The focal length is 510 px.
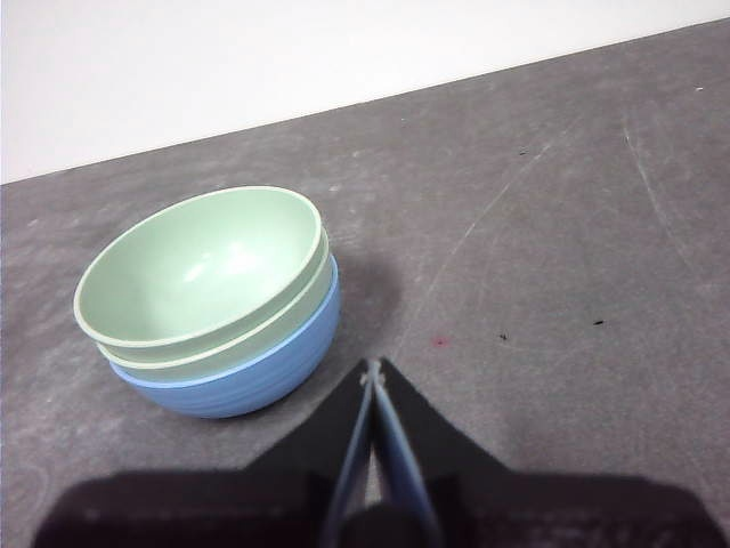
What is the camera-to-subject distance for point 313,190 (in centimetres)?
53.4

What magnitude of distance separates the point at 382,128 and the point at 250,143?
19.6 centimetres

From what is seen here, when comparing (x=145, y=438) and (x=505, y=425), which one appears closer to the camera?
(x=505, y=425)

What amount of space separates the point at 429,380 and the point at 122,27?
68.7 cm

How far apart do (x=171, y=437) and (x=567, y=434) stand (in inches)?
8.47

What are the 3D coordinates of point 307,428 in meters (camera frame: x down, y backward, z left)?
(0.028, -0.093, 0.012)

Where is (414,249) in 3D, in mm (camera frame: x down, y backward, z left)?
(-18, -399, -32)

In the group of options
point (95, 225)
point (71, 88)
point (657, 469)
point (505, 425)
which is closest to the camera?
point (657, 469)

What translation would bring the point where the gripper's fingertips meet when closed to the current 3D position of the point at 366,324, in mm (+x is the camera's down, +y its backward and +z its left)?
(9, -205, 5)

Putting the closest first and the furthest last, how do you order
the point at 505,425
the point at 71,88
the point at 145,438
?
the point at 505,425 < the point at 145,438 < the point at 71,88

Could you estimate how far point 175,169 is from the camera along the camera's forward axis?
2.272 feet

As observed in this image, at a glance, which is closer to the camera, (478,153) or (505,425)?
(505,425)

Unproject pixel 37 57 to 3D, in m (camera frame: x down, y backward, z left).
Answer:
(-0.306, -0.731, 0.480)

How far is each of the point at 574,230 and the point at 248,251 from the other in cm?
23.4

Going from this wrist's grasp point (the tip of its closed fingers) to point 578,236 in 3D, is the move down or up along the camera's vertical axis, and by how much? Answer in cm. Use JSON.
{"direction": "up", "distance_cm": 5.1}

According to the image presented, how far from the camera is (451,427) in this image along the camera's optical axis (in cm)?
9.5

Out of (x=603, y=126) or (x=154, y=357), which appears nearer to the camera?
(x=154, y=357)

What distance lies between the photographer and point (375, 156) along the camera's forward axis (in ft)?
1.86

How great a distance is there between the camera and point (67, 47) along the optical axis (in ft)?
2.37

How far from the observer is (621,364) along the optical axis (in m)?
0.26

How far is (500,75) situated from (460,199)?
33.3cm

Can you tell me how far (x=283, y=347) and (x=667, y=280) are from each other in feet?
0.74

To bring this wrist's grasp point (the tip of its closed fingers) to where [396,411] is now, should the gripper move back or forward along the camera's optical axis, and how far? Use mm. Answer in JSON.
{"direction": "back", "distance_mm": 34}

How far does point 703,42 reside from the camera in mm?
609

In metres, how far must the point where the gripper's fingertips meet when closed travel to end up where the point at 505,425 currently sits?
0.14

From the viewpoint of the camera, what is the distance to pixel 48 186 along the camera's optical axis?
77.3 centimetres

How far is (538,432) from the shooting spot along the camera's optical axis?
0.803 feet
